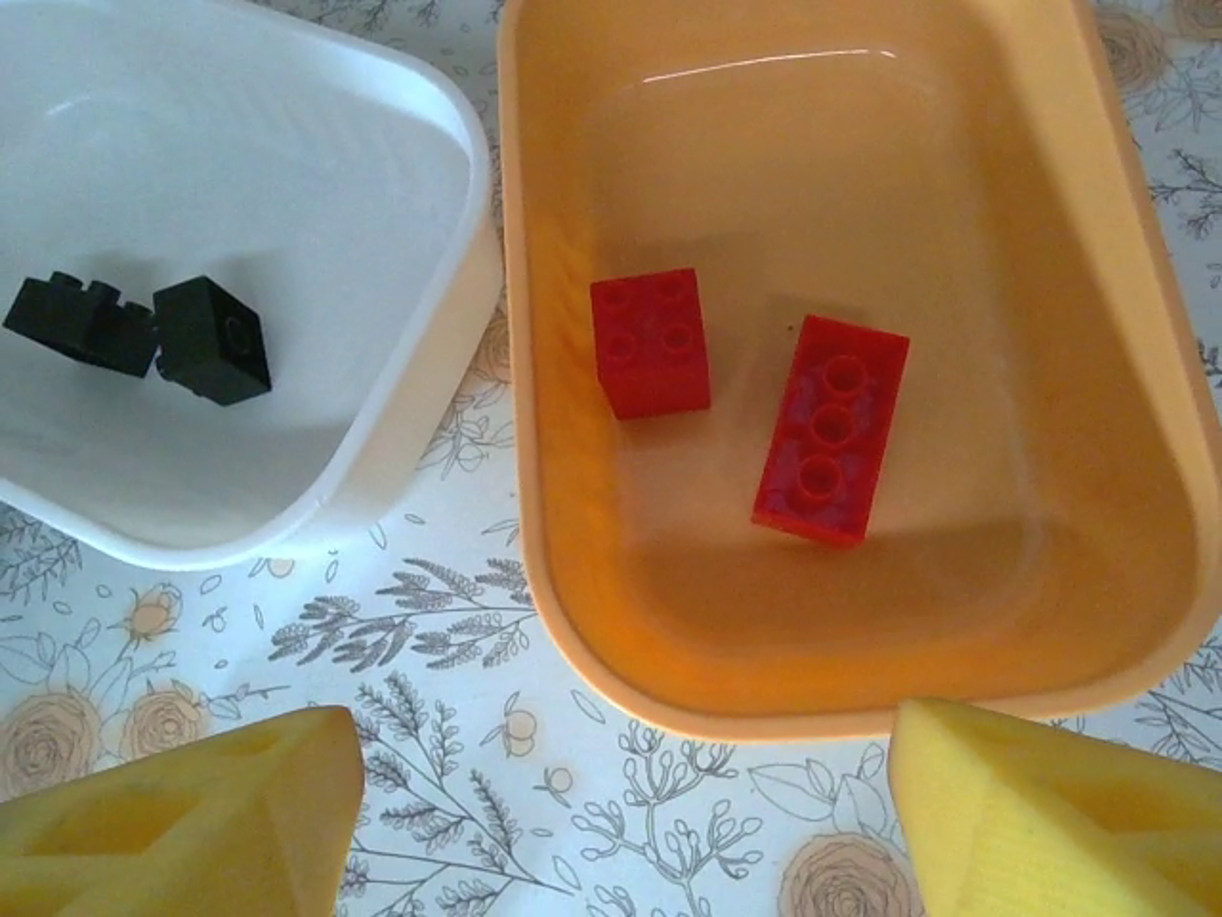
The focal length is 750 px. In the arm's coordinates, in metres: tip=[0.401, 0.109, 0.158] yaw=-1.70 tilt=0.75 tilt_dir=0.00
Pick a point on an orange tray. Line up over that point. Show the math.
Orange tray: pixel (764, 717)
Going straight down, the gripper lands at: (663, 718)
Error right in the picture ≈ 0.022 m
Error up in the picture ≈ 0.000 m
Picture right, in the arm's axes = (cos(yaw), sin(yaw)) = (cos(-1.70), sin(-1.70)) = (-0.129, -0.992)
Picture up, in the arm's axes = (-sin(yaw), cos(yaw)) = (0.992, -0.129)
Move = error right * picture right + error up * picture up = 0.022 * (-0.129, -0.992) + 0.000 * (0.992, -0.129) = (-0.003, -0.022) m
Target = tip + move = (0.401, 0.109) + (-0.003, -0.022) = (0.398, 0.087) m
Distance to move = sqrt((-0.003)^2 + (-0.022)^2) = 0.022 m
Lined up already (within 0.02 m)? 0.022 >= 0.02, so no
